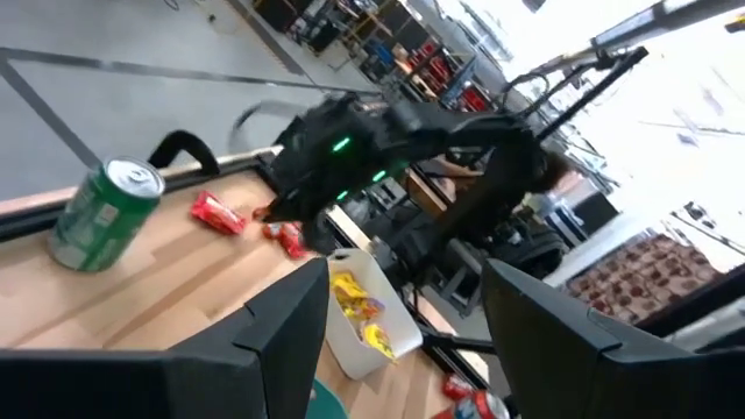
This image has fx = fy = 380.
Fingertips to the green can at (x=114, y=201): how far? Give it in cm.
34.1

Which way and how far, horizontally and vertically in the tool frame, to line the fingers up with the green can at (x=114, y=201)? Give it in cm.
24.9 to the left, then 5.2 down

